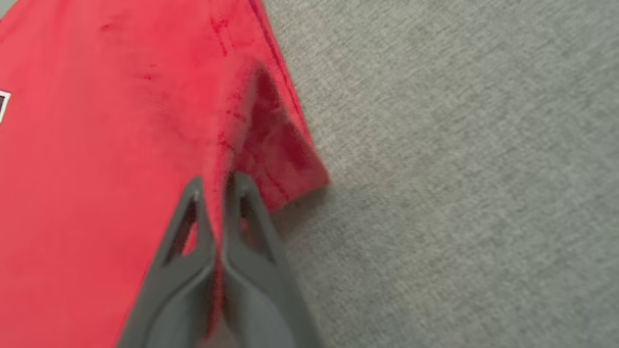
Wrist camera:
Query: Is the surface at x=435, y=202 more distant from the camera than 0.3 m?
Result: no
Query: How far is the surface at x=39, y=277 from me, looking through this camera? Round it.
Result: 0.15 m
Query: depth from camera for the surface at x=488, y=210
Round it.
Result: 0.12 m
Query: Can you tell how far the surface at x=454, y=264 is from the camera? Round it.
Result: 0.12 m
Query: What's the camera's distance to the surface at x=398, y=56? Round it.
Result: 0.14 m
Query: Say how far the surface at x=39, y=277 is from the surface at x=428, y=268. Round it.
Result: 0.11 m
